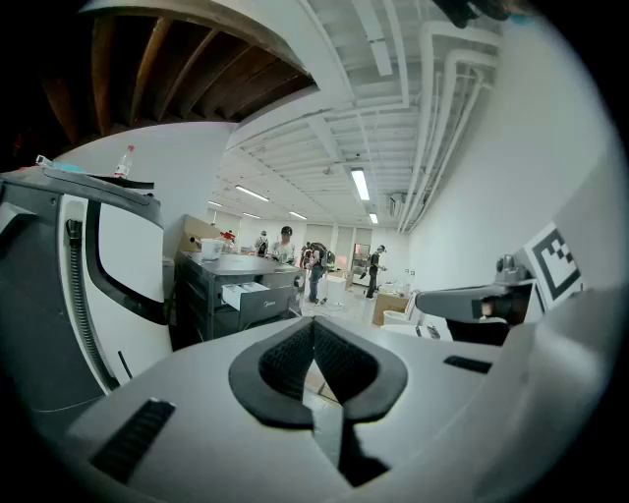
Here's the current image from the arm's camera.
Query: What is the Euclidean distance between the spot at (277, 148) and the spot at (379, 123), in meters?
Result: 1.63 m
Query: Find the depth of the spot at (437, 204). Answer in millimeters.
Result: 2208 mm
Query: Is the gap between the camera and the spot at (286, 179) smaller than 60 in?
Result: Nope
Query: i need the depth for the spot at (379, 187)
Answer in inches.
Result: 117 in
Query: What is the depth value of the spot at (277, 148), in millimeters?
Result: 2183 mm
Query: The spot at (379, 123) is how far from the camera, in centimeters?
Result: 134 cm
